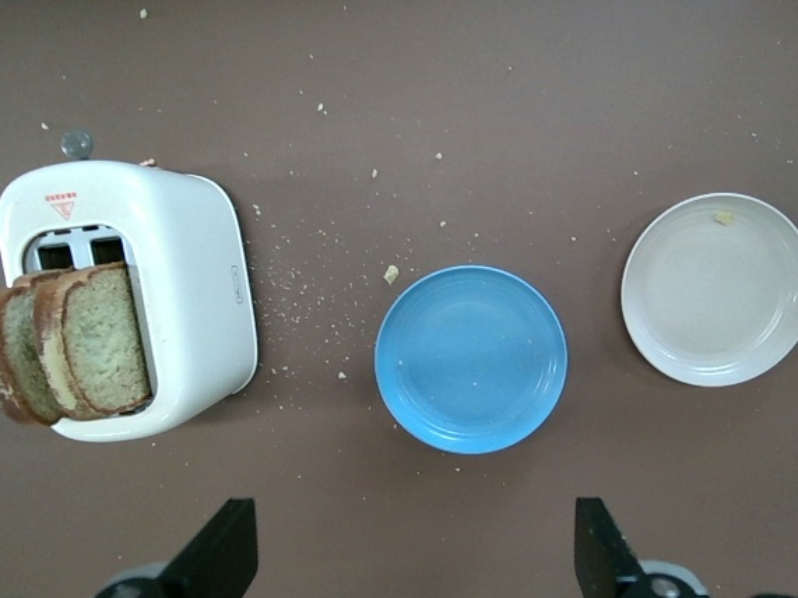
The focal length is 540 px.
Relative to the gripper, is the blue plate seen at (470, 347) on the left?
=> No.
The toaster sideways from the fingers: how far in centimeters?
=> 27.5 cm to the left.
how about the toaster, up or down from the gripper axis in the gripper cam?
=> Up.
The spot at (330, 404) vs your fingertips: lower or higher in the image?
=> Higher.
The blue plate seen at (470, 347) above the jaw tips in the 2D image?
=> Yes.
